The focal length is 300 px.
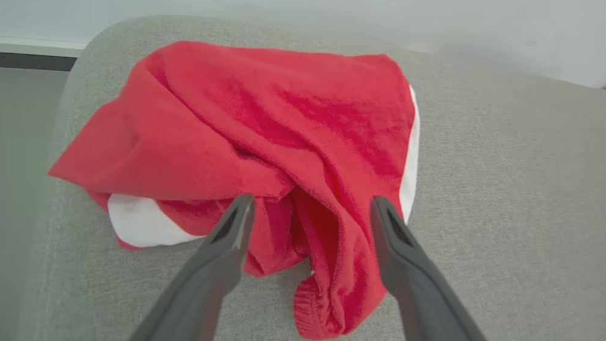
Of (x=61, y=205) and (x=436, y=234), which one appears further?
(x=436, y=234)

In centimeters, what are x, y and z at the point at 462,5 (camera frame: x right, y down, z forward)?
(28.2, -29.3, 51.8)

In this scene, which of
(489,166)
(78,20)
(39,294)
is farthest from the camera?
(78,20)

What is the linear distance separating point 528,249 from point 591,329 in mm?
73

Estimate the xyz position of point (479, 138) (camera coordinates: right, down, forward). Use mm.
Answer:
(168, -30, 275)

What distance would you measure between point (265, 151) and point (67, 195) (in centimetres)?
13.8

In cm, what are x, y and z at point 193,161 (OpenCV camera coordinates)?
(-4.6, -0.4, 12.5)

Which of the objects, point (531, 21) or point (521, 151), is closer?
point (521, 151)

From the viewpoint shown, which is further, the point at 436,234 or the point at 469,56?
the point at 469,56

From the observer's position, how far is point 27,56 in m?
0.54

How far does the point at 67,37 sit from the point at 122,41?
405 millimetres

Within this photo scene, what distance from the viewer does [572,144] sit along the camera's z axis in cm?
30.1

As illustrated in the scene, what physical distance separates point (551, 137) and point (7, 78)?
88.4 centimetres

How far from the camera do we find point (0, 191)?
0.47 metres

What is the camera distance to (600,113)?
0.35m

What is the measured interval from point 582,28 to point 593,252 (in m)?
0.57

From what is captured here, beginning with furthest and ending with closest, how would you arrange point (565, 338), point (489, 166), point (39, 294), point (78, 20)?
point (78, 20) > point (489, 166) > point (565, 338) > point (39, 294)

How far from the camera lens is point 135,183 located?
5.09 inches

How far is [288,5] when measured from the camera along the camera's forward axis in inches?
19.95

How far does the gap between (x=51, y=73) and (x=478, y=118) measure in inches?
29.79

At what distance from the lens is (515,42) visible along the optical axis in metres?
0.59

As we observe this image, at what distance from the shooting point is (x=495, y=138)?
11.00 inches

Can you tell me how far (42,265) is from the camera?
0.16 meters
